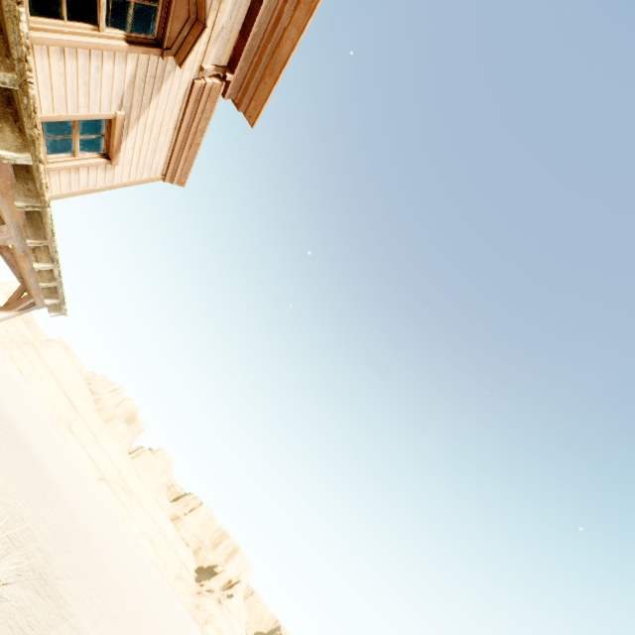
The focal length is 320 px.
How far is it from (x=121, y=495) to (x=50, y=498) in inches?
2896

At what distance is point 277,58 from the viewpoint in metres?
5.66

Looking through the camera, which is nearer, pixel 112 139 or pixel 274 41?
pixel 274 41

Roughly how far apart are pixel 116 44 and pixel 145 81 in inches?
30.7

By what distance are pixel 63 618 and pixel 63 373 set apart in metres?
88.1

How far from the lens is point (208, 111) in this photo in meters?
6.30

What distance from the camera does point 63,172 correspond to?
581 centimetres

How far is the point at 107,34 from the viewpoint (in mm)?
4258

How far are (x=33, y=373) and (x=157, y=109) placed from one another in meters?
88.0

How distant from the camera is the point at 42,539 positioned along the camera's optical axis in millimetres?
11734

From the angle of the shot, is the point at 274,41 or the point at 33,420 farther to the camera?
the point at 33,420

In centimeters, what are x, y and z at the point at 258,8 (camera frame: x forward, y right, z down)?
(491, -91, -478)

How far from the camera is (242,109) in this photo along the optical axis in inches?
257

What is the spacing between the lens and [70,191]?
632 cm

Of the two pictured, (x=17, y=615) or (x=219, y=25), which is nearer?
(x=219, y=25)

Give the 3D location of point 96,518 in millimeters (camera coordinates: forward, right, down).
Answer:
(32750, -22771, 20725)

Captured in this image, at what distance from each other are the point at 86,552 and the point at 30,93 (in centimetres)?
2365

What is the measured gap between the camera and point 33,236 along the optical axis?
3551mm

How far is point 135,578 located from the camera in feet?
96.3

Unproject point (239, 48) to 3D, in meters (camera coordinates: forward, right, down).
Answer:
(5.44, -1.33, -4.62)

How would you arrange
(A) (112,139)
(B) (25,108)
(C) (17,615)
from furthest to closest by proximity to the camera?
1. (C) (17,615)
2. (A) (112,139)
3. (B) (25,108)

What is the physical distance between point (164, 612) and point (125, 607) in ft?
73.3

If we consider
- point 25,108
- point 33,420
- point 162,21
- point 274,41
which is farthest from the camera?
point 33,420
